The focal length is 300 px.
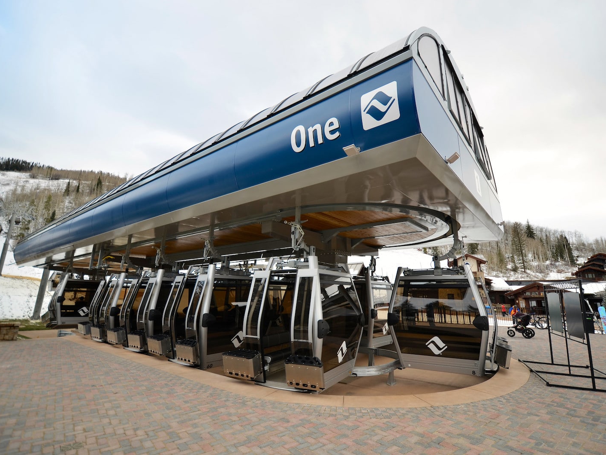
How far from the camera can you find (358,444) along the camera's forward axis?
9.25 ft

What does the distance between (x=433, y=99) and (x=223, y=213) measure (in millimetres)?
4371

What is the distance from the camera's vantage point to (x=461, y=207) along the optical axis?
5.21m

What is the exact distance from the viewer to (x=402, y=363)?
18.0ft

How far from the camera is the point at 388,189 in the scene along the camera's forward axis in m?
4.59

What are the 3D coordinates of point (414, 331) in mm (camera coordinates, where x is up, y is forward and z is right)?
(-1886, 5512, 2042)

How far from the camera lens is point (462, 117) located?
17.3ft

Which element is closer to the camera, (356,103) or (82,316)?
(356,103)

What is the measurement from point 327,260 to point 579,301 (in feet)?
18.1

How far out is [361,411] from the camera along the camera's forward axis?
374 cm

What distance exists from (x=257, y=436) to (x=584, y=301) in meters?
5.54

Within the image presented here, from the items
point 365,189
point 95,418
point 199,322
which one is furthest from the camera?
point 199,322

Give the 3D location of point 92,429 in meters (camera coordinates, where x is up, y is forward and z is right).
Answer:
(-2.06, 3.13, -2.14)

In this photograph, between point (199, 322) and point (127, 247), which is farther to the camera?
point (127, 247)

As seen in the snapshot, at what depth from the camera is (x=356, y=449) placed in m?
2.72

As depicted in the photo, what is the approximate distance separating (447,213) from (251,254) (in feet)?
26.3

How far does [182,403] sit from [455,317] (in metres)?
4.47

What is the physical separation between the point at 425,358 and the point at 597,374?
125 inches

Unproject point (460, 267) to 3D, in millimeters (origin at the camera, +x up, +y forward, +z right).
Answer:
(-724, 5475, 2867)

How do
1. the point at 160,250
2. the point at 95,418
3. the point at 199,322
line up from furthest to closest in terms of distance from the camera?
1. the point at 160,250
2. the point at 199,322
3. the point at 95,418

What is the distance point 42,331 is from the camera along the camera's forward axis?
1211cm

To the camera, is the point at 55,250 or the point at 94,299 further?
the point at 55,250

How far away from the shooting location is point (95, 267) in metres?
13.6
